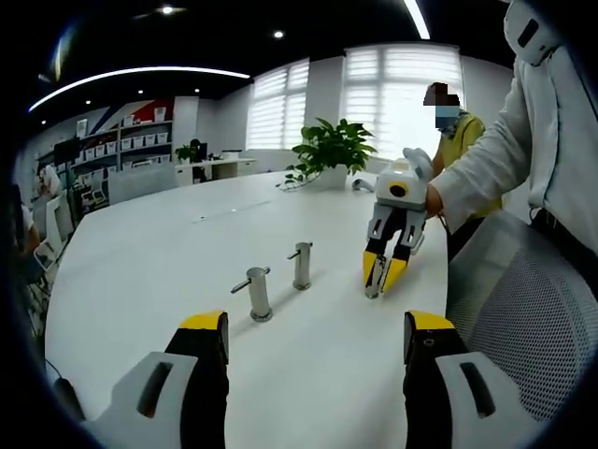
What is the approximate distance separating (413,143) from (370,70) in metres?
1.233

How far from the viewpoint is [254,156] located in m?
3.796

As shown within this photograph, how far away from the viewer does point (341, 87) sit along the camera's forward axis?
2314 mm

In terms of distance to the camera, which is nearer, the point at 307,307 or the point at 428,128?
the point at 307,307

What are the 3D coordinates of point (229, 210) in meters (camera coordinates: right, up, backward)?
(-0.257, 0.055, -0.565)

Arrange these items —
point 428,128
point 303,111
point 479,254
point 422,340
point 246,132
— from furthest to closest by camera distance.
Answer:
point 246,132, point 303,111, point 428,128, point 479,254, point 422,340

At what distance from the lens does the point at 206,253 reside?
328 millimetres

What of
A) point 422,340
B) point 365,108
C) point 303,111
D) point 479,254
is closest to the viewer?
point 422,340

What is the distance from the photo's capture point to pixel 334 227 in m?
0.489

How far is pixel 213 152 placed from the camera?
15.395 ft

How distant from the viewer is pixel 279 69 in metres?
2.938

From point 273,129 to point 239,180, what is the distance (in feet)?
9.182

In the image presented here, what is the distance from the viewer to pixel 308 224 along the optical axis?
494 mm

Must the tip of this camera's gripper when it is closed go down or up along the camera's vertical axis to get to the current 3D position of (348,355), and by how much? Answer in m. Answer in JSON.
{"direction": "down", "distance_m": 0.071}

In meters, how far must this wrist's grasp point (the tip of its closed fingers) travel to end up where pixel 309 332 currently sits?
0.099

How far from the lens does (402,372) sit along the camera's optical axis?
14.2 centimetres

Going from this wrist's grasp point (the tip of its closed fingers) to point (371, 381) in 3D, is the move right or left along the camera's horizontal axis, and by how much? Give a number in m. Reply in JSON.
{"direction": "right", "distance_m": 0.051}

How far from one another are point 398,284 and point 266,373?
23.0 cm

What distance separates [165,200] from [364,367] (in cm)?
86.6

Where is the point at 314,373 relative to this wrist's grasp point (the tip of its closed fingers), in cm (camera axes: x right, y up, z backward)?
(-0.3, -7.7, -3.2)

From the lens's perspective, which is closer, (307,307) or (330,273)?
(307,307)

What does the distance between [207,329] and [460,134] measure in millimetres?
962

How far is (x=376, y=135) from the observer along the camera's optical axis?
2.292 meters

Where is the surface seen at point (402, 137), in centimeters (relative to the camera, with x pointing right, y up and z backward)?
(110.3, 112.8, -209.4)

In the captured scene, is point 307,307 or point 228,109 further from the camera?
point 228,109

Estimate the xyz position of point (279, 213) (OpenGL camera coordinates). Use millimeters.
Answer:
(-97, 41, -564)

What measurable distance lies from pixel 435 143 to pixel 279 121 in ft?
8.752
